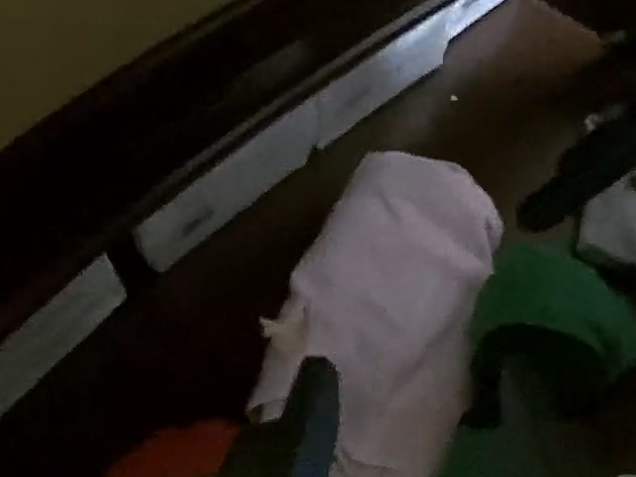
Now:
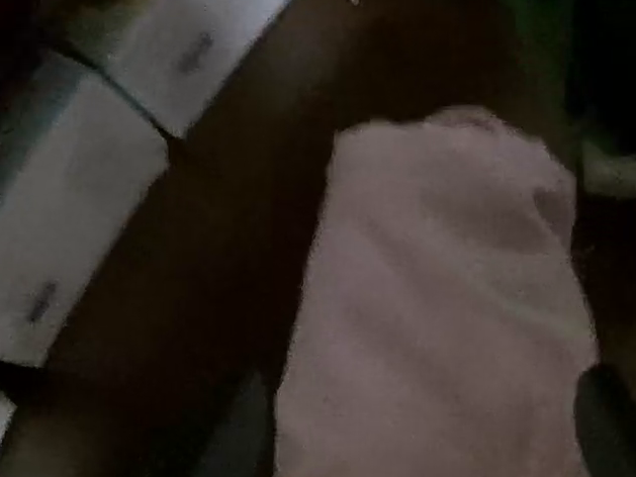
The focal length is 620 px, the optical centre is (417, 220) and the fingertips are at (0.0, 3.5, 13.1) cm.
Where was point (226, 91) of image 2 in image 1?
[360, 125]
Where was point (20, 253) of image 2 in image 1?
[207, 190]
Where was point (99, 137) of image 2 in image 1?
[288, 134]
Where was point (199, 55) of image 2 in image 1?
[358, 99]
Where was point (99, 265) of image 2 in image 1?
[232, 216]
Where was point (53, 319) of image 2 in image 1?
[194, 238]
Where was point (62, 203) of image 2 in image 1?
[246, 165]
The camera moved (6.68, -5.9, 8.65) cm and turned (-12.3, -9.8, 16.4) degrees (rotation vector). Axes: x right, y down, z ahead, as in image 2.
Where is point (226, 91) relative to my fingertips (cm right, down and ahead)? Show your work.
Match in image 1: (360, 125)
Lens distortion: small
With the camera's turn undone = (360, 125) rotated by (12.3, 9.8, -16.4) degrees = (420, -10)
Parallax in x = 420 − 226 = 194 px
Pixels from centre = 420 − 417 = 3 px
Depth = (focal length × move right − pixels from centre × move ahead) / parallax = (620 × 6.68 − 3 × 8.65) / 194 = (4141.6 − 25.95) / 194 = 4115.65 / 194 = 21.2 cm
Right of the camera ≈ -6.9 cm
Down from the camera ≈ -4.6 cm
From the fingertips = (right, down, depth) − fingertips = (-6.9, -4.6, 21.2) − (0.0, 3.5, 13.1) = (-6.9, -8.1, 8.1) cm
Between the fingers? no
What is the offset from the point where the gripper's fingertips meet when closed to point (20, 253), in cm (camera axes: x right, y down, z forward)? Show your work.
Match in image 1: (207, 190)
Lens distortion: too large to triangulate
Depth ≈ 14.9 cm
Right of the camera ≈ -11.2 cm
Down from the camera ≈ 0.9 cm
From the fingertips = (right, down, depth) − fingertips = (-11.2, 0.9, 14.9) − (0.0, 3.5, 13.1) = (-11.2, -2.6, 1.8) cm
Between the fingers? no
